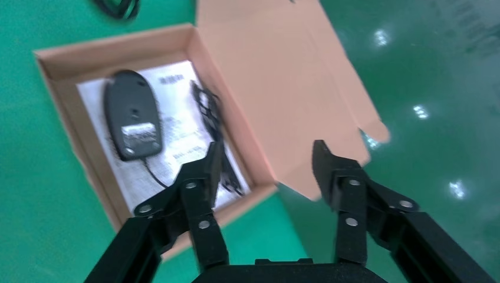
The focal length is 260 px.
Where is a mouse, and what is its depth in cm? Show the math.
Pixel: (131, 107)
Edges: (121, 70), (142, 159)
Size in pixels = sqrt((142 - 121)^2 + (159 - 70)^2) = 91 px
True size ≈ 10.7 cm
Distance = focal length * true size / size in pixels = 260 * 10.7 / 91 = 30.6 cm
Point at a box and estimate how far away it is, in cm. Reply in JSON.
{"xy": [263, 49], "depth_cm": 37.0}
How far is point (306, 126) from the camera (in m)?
0.369
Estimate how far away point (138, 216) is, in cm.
9.6
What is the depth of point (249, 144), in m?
0.347
